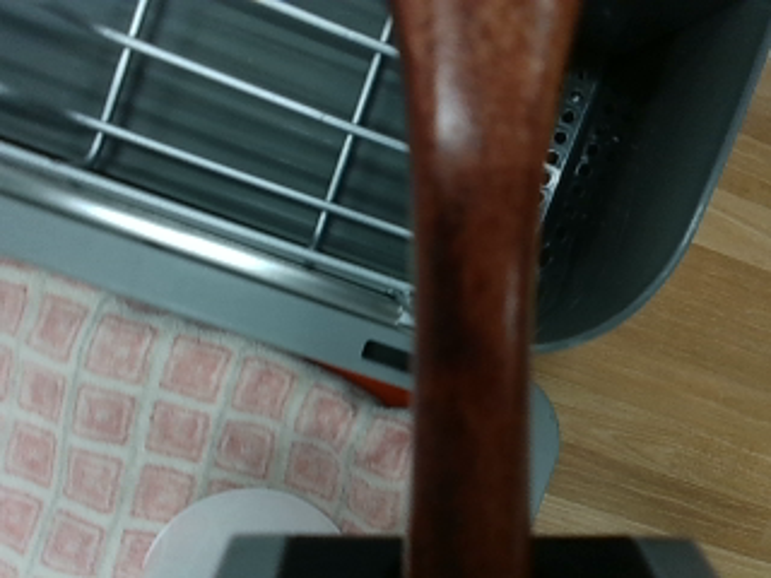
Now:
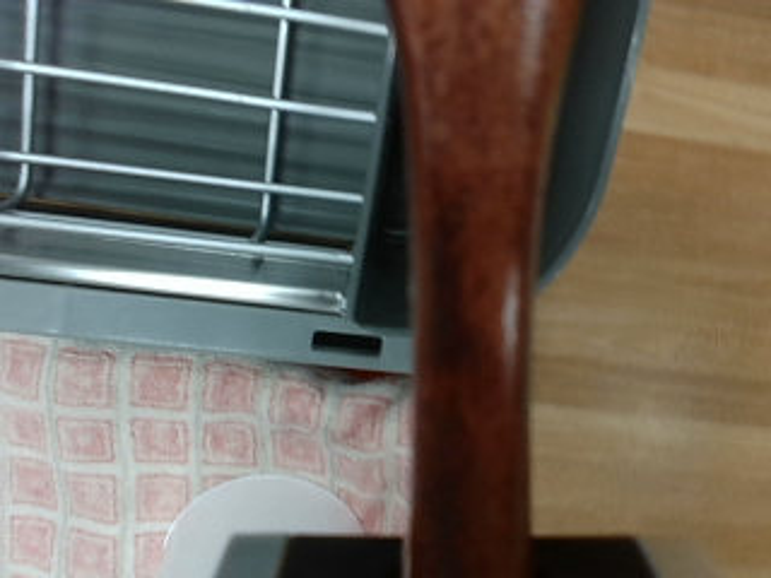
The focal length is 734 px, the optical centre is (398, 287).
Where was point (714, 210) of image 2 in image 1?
[729, 325]
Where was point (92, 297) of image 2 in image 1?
[163, 262]
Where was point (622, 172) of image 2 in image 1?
hidden
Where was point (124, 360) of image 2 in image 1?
[166, 337]
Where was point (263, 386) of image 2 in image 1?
[298, 392]
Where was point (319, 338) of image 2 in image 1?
[369, 349]
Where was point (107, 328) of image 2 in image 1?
[168, 296]
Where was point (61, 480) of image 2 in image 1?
[63, 455]
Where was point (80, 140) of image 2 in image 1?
[154, 127]
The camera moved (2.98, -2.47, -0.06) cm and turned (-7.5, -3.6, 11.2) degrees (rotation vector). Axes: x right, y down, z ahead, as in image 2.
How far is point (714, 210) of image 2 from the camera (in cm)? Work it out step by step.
Same point in image 1: (729, 325)
Lens distortion: small
Corrected for the turn = (729, 325) rotated by (7.5, 3.6, -11.2) degrees = (780, 157)
Parallax in x = 780 - 714 = 66 px
Pixels from centre = 780 - 398 = 382 px
Depth = (focal length * move right - pixels from centre * move ahead) / parallax = (734 * 2.98 - 382 * (-0.06)) / 66 = (2187.32 - (-22.92)) / 66 = 2210.24 / 66 = 33.5 cm
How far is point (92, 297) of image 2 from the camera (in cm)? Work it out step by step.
Same point in image 1: (163, 262)
Lens distortion: small
Corrected for the turn = (163, 262) rotated by (7.5, 3.6, -11.2) degrees = (201, 208)
Parallax in x = 201 - 92 = 109 px
Pixels from centre = 201 - 398 = -197 px
Depth = (focal length * move right - pixels from centre * move ahead) / parallax = (734 * 2.98 - (-197) * (-0.06)) / 109 = (2187.32 - 11.82) / 109 = 2175.5 / 109 = 20.0 cm
